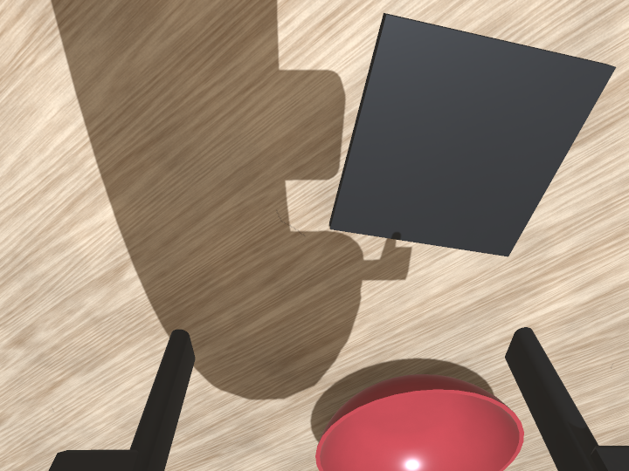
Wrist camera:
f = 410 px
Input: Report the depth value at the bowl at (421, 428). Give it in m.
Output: 0.322
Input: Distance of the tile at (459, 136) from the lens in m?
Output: 0.188
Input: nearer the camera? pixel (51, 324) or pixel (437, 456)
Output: pixel (51, 324)
